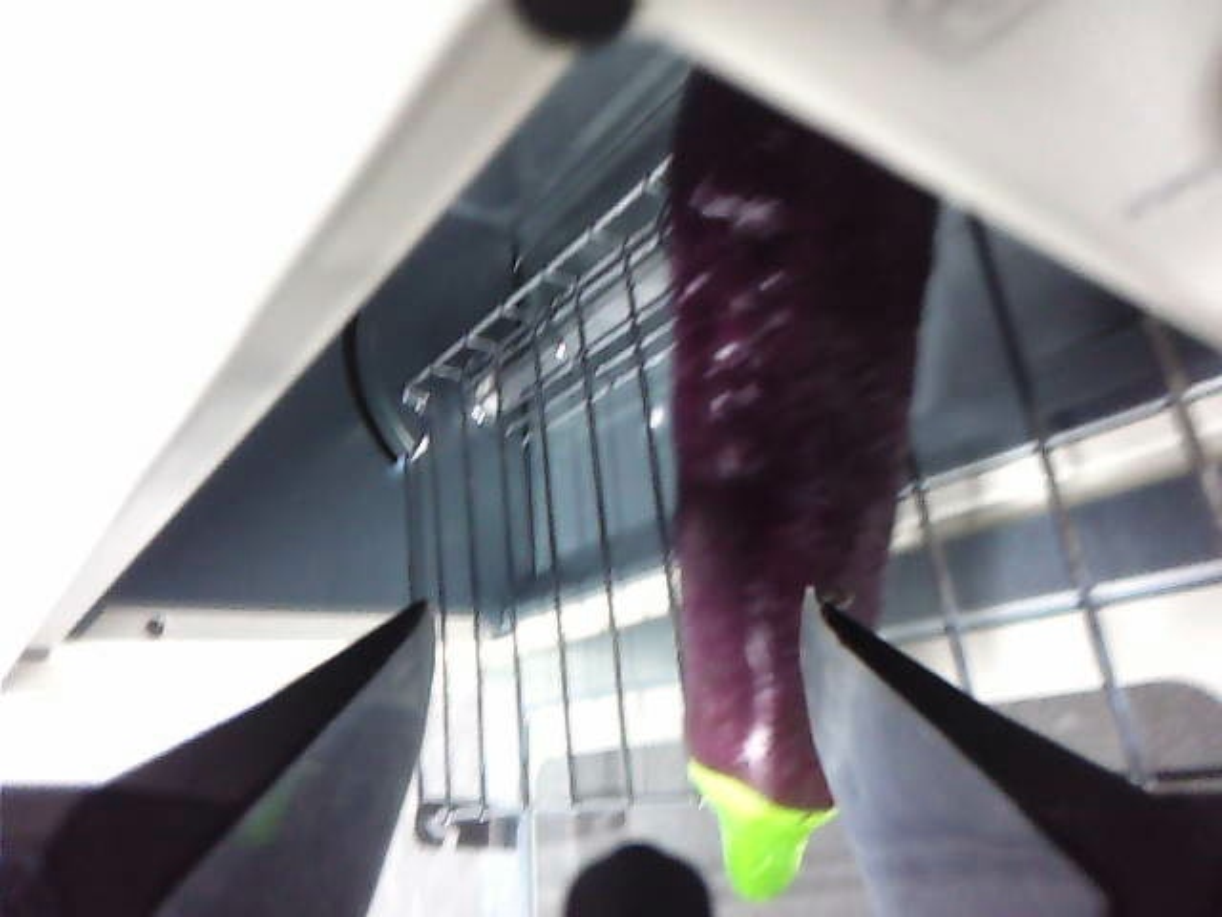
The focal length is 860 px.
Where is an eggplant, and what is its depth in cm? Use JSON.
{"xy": [799, 239], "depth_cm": 13.0}
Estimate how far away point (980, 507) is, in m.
0.194
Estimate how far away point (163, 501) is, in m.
0.130
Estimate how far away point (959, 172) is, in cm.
6.9
